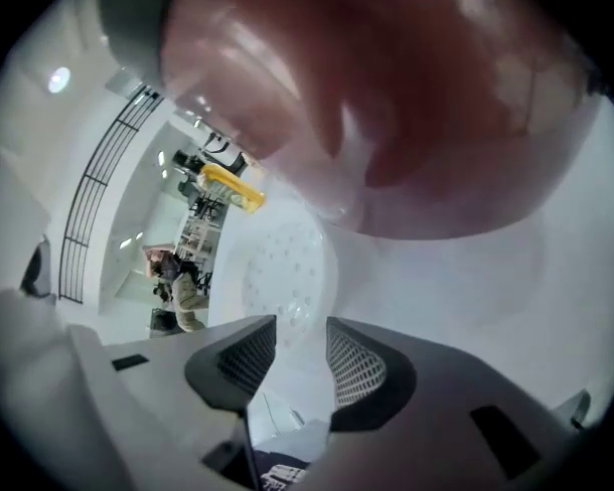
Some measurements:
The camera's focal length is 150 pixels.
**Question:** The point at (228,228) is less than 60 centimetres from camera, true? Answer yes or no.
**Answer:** yes

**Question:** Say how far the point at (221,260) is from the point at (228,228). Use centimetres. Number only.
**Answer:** 10.0

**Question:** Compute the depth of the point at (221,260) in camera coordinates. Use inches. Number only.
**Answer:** 14.9

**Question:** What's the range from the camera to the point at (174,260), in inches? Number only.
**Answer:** 66.7

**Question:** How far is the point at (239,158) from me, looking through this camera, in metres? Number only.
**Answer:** 3.256

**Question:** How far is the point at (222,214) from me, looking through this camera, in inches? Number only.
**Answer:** 122.2

